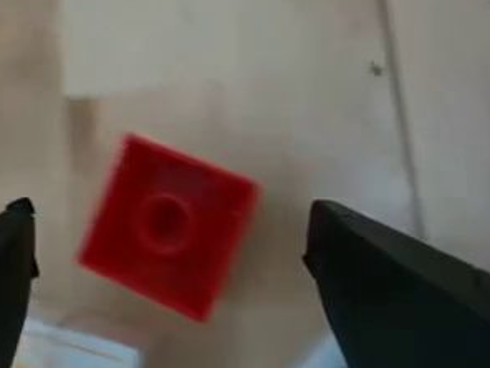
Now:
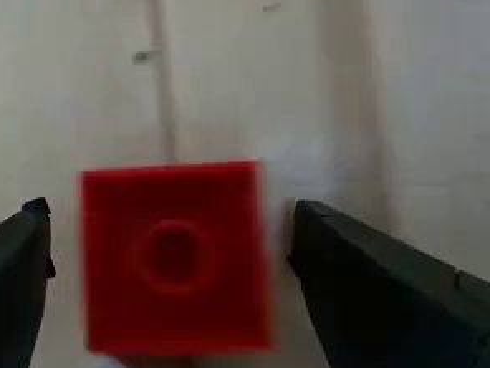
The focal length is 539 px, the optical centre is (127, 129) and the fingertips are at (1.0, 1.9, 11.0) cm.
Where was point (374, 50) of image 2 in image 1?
out of view
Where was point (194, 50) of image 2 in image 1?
[426, 64]
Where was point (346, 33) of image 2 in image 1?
out of view
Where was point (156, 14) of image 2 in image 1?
[388, 33]
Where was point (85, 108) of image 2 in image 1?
[323, 116]
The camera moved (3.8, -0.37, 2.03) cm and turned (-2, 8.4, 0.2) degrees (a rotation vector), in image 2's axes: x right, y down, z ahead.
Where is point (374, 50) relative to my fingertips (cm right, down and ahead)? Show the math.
Match in image 1: out of view, so can't triangulate
Depth by eye ≈ 11.3 cm
Right of the camera = (x − centre x) × depth / focal length = (374 − 127) × 11.3 / 539 = 5.2 cm
Down from the camera = (y − centre y) × depth / focal length = (50 − 129) × 11.3 / 539 = -1.7 cm
Offset = (right, down, depth) − fingertips = (5.2, -1.7, 11.3) − (1.0, 1.9, 11.0) = (4.2, -3.6, 0.3) cm
Between the fingers? no
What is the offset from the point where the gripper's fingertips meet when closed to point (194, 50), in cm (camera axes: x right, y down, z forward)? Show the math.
Match in image 1: (426, 64)
Lens distortion: small
Without the rotation = (426, 64) rotated by (2, -8.4, -0.2) degrees = (331, 49)
Parallax in x = 331 − 194 = 137 px
Pixels from centre = 331 − 127 = 204 px
Depth = (focal length × move right − pixels from centre × move ahead) / parallax = (539 × 3.8 − 204 × 2.03) / 137 = (2048.2 − 414.12) / 137 = 1634.08 / 137 = 11.9 cm
Right of the camera = (x − centre x) × depth / focal length = (194 − 127) × 11.9 / 539 = 1.5 cm
Down from the camera = (y − centre y) × depth / focal length = (50 − 129) × 11.9 / 539 = -1.7 cm
Offset = (right, down, depth) − fingertips = (1.5, -1.7, 11.9) − (1.0, 1.9, 11.0) = (0.5, -3.6, 0.9) cm
Between the fingers? no
